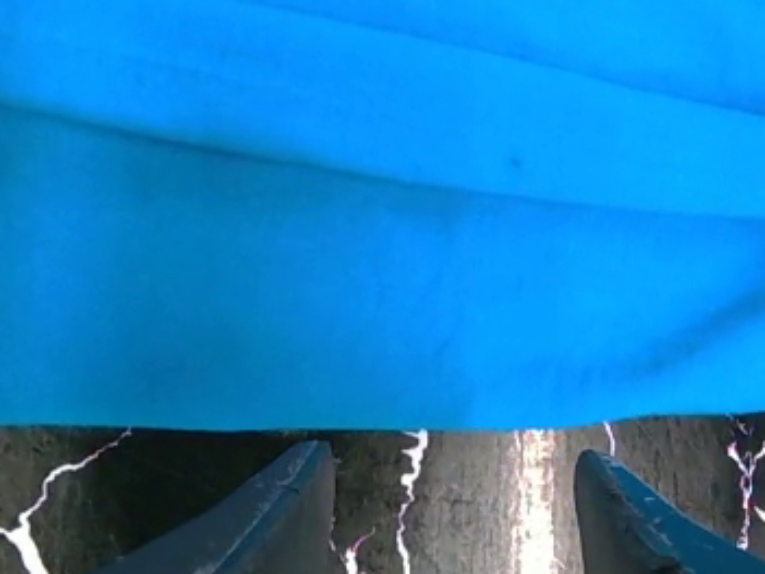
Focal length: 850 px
How far off is the blue cloth at (227, 132) from the hand's fingertips (metres)? Round it. -> 0.08 meters
